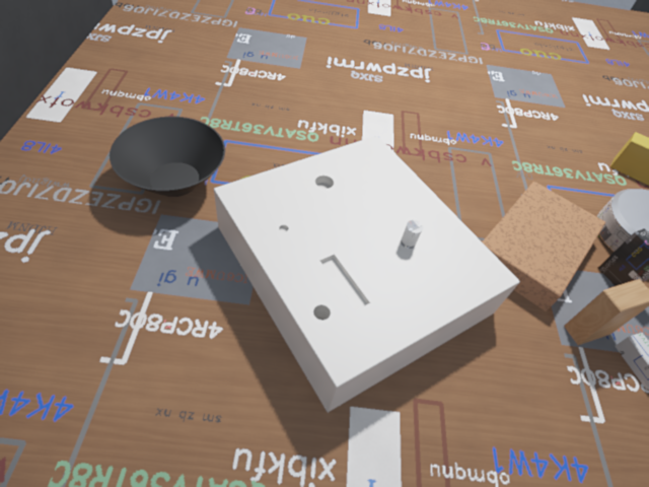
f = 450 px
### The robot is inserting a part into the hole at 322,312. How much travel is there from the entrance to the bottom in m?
approximately 0.020 meters

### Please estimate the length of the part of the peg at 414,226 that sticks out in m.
approximately 0.020 meters

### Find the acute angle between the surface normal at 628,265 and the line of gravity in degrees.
approximately 90 degrees

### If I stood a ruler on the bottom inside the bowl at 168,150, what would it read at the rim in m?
approximately 0.036 meters

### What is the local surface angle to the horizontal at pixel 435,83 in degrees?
approximately 0 degrees

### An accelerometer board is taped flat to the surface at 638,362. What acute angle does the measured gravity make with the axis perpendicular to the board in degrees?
approximately 90 degrees

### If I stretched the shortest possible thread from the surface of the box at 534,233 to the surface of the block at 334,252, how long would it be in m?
approximately 0.020 meters

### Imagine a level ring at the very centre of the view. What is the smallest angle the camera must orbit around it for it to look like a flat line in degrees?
approximately 52 degrees

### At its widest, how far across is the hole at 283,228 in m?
approximately 0.008 meters

